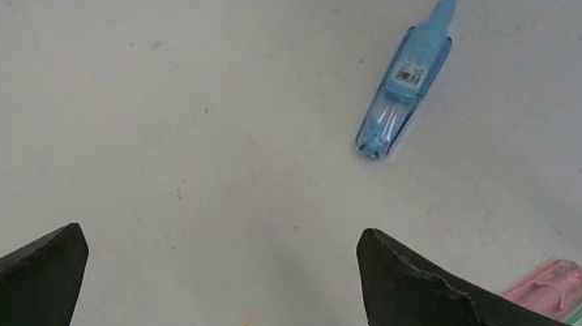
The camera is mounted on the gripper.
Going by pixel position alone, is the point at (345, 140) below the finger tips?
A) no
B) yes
A
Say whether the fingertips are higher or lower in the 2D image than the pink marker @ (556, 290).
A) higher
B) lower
A
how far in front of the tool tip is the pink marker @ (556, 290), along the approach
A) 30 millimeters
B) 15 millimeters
A
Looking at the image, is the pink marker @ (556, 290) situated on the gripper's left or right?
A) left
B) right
B
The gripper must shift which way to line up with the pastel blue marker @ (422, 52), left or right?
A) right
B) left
A
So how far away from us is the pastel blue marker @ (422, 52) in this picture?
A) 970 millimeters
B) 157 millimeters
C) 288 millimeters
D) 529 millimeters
C
